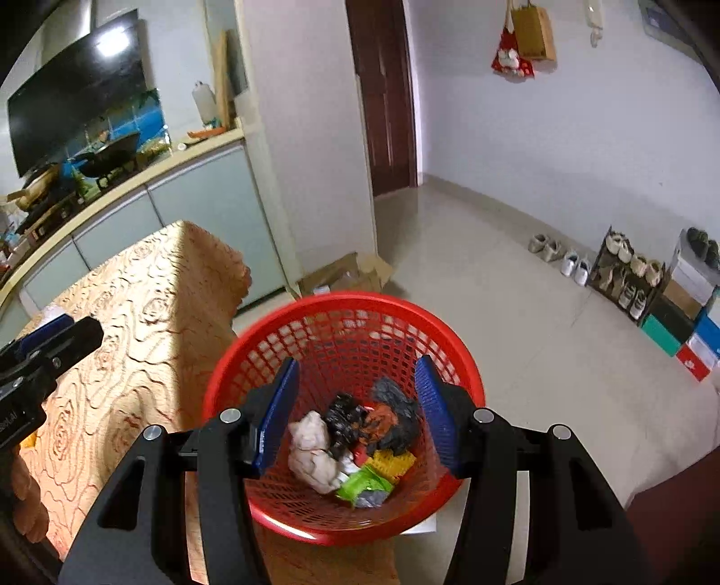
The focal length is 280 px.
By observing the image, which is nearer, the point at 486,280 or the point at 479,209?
the point at 486,280

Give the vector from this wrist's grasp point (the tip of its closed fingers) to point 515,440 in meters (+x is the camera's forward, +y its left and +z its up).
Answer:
(-0.068, -0.044, -0.005)

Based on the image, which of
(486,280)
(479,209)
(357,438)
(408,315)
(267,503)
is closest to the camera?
(267,503)

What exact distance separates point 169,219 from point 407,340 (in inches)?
37.65

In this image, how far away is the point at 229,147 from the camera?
0.80 metres

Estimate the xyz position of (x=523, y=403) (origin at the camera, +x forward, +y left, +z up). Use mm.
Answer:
(756, -553, -360)

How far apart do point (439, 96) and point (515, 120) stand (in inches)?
23.87

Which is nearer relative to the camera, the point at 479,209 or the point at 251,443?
the point at 251,443

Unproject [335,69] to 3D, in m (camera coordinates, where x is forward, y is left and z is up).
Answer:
(0.594, 0.065, 0.644)

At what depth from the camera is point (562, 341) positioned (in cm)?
89.2

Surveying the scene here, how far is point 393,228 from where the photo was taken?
1635 millimetres

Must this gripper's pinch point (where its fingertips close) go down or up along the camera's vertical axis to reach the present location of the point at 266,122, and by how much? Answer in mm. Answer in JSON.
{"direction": "up", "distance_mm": 494}

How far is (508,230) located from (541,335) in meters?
0.84

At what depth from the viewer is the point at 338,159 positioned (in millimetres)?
781

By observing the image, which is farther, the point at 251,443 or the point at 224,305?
the point at 224,305

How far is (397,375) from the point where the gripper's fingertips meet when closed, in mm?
169

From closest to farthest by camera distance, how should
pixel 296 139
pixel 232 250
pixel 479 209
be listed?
pixel 232 250, pixel 296 139, pixel 479 209

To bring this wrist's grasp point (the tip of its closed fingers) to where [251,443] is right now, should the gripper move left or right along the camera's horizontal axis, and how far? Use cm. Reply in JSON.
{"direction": "left", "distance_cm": 3.1}

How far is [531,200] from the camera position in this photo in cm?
140.2

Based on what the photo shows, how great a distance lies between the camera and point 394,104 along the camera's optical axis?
1.63 m

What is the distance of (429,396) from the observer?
0.10 meters

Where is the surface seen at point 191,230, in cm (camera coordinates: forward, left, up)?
(46.9, 33.1, 12.9)

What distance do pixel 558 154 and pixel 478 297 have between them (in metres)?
0.97

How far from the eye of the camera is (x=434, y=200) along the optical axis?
1.88 meters

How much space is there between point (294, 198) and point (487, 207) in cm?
147.2

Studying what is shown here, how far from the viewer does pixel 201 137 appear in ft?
2.55

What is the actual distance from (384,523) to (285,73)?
0.85 m
